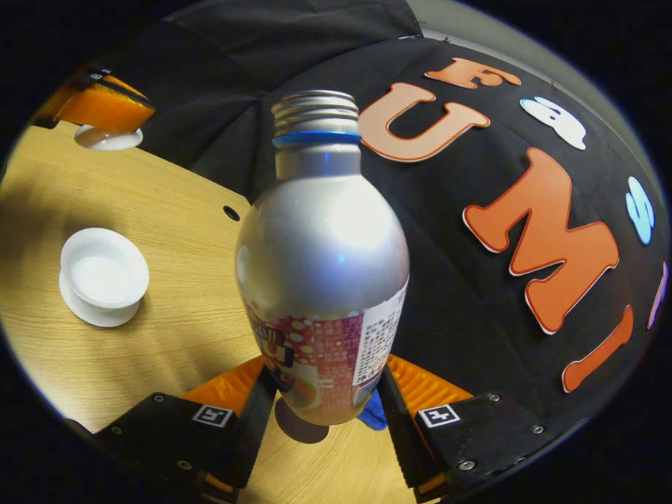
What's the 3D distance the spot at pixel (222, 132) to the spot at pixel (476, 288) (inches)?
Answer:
approximately 40.0 inches
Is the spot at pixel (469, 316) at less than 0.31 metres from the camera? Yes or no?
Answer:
no
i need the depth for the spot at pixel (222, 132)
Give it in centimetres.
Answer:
approximately 72.2 centimetres
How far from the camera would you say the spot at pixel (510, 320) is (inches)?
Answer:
approximately 15.1 inches
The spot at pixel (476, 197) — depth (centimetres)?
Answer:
approximately 46.6 centimetres
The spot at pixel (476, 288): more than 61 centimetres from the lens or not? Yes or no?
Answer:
no
